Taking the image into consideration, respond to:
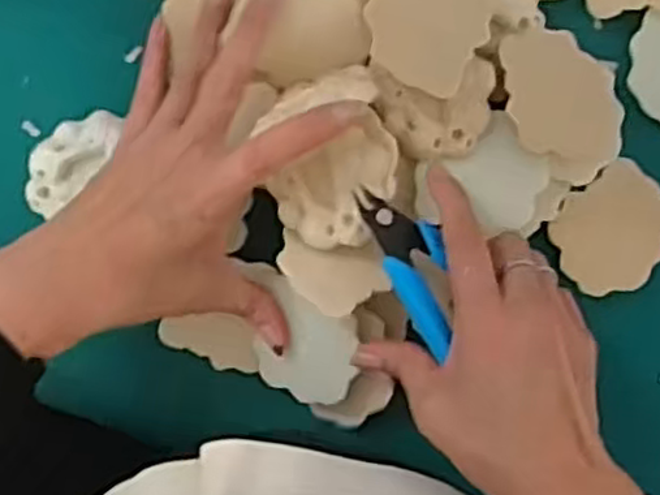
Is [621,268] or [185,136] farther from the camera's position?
[621,268]

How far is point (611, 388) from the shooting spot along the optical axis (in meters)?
0.467

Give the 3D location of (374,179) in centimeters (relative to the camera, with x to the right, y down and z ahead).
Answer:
(2.0, -3.1, 40.7)

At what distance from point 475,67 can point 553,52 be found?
42 millimetres

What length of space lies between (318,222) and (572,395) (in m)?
0.138

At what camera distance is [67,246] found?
385 millimetres

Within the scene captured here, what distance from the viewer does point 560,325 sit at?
38.7 centimetres

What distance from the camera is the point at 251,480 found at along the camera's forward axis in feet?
1.246

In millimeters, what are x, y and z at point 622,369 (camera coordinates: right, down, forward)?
(156, 65, 466)

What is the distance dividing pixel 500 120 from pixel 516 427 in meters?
0.147

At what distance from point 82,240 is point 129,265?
0.073 ft

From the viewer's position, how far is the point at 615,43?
1.449ft

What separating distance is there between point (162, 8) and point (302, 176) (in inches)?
4.26

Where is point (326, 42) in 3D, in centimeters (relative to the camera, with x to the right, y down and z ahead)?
(-0.2, -9.6, 41.6)

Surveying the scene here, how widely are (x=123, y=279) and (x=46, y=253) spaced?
3.3cm

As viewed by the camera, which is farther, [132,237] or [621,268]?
[621,268]

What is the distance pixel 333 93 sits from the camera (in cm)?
40.0

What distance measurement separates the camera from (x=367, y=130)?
1.347 feet

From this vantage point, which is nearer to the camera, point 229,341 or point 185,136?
point 185,136

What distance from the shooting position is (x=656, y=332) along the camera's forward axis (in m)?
0.462

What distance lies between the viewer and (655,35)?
440 mm
